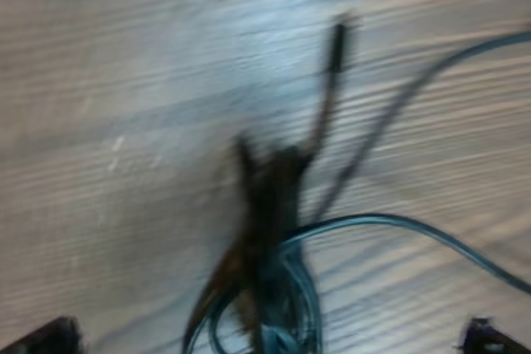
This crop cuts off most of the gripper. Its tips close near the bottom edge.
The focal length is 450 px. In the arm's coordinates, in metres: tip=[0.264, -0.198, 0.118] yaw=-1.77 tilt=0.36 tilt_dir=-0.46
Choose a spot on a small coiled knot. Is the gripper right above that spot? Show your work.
Small coiled knot: pixel (275, 280)
Where the gripper would land: (250, 225)
Offset right in the picture ~ 0.012 m
Offset up in the picture ~ -0.025 m
Picture right, in the arm's axes = (cos(yaw), sin(yaw)) = (cos(-1.77), sin(-1.77)) = (-0.198, -0.980)
Picture up, in the arm's axes = (-sin(yaw), cos(yaw)) = (0.980, -0.198)
Move = offset right * picture right + offset up * picture up = 0.012 * (-0.198, -0.980) + (-0.025) * (0.980, -0.198) = (-0.027, -0.007) m
New position = tip + move = (0.264, -0.198) + (-0.027, -0.007) = (0.237, -0.205) m
Length of the move = sqrt((-0.027)**2 + (-0.007)**2) = 0.028 m
Lined up (within 0.02 m)? 0.028 >= 0.02, so no
